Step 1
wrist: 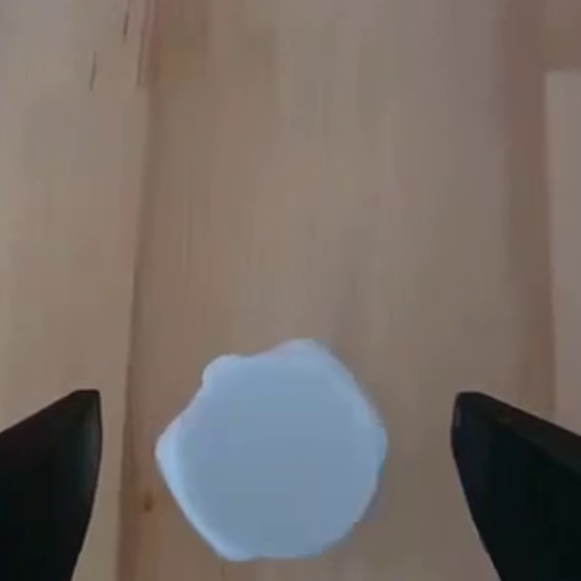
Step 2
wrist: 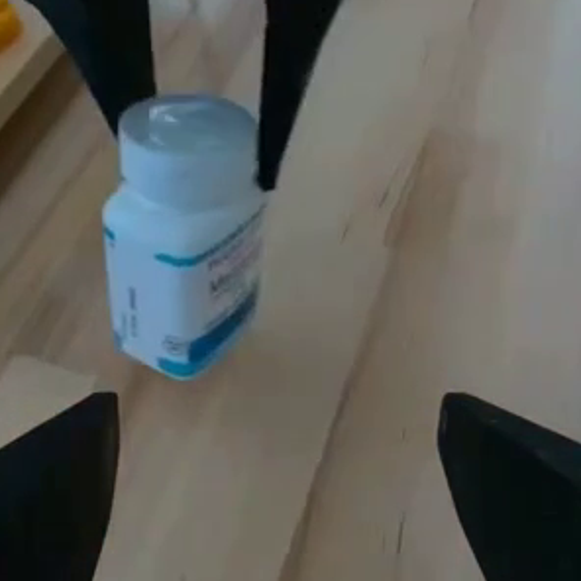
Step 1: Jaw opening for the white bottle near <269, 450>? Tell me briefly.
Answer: Best guess: 43 mm.
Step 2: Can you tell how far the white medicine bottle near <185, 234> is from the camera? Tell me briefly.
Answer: Roughly 180 mm.
